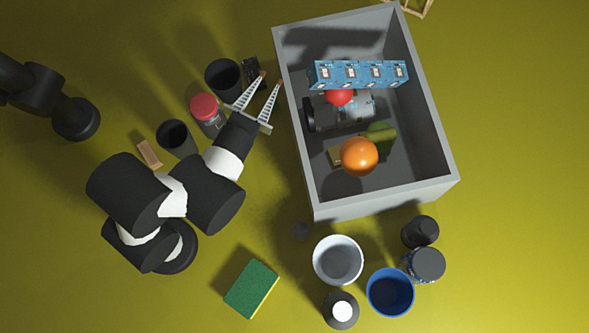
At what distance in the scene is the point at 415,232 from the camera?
793 millimetres

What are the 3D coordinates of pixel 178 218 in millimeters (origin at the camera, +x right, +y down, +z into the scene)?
(-241, 107, 890)

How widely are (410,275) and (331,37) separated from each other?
1.652 feet

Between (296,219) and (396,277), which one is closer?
(396,277)

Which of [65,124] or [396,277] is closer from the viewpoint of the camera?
[396,277]

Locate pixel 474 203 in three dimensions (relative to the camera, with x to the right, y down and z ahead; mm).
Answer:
(377, 78, 899)

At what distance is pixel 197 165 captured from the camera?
0.648 m

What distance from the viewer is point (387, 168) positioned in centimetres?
92.8

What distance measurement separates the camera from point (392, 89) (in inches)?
38.65

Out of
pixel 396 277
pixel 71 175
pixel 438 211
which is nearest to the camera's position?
pixel 396 277

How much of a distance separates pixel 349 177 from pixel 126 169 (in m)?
0.477

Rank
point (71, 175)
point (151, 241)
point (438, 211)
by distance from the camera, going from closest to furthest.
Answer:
point (151, 241)
point (438, 211)
point (71, 175)

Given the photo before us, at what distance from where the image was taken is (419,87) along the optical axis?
0.808 meters

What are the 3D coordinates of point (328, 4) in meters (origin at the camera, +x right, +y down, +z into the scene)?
(0.085, -0.400, 1.061)

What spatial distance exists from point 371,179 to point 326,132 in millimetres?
144

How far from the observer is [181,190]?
62.9cm

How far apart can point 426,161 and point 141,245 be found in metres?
0.557

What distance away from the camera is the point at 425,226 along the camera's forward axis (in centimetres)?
77.1

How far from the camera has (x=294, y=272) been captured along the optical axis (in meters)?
0.877

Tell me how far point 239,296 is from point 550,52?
2.890 ft

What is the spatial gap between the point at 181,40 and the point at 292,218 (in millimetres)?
520

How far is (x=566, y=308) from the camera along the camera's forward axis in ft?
2.726
